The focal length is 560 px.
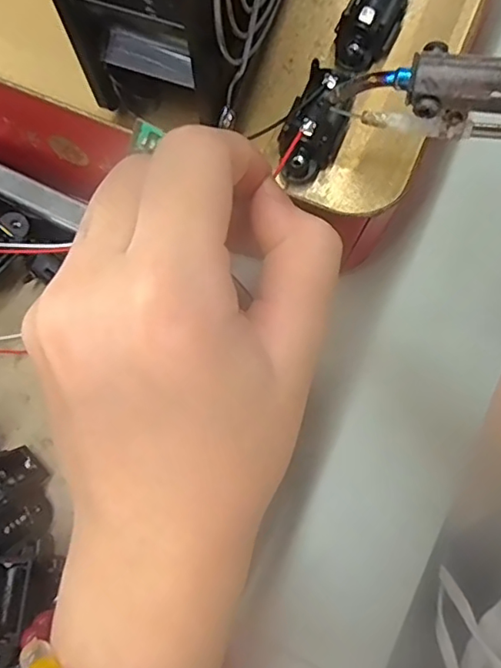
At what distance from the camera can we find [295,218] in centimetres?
14.7

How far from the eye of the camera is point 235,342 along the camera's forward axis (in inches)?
4.79

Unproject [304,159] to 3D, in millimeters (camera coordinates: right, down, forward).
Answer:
(17, -54, 170)

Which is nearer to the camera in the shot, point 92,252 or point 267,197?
point 92,252

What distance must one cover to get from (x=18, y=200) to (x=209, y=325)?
0.480 ft

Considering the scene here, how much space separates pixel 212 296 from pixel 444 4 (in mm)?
145

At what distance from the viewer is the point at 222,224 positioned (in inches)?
4.85

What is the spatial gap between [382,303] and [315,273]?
10.3cm

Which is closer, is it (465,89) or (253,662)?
(465,89)

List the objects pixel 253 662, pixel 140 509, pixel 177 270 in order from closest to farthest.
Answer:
1. pixel 177 270
2. pixel 140 509
3. pixel 253 662

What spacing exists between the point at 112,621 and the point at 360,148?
153 millimetres

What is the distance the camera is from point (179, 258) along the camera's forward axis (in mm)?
114

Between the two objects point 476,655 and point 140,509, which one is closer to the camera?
point 140,509

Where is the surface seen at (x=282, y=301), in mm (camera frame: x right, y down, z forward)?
(8, -8, 142)

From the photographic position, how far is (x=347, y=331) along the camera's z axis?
0.769 ft

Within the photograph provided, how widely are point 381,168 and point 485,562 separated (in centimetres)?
32.9

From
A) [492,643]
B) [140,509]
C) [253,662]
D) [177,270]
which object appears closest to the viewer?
[177,270]

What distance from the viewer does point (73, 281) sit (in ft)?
0.391

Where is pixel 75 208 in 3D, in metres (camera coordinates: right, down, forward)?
(-0.070, -0.050, 0.220)

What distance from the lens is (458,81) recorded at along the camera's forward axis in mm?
139

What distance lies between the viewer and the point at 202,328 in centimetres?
11.5

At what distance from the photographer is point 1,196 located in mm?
223
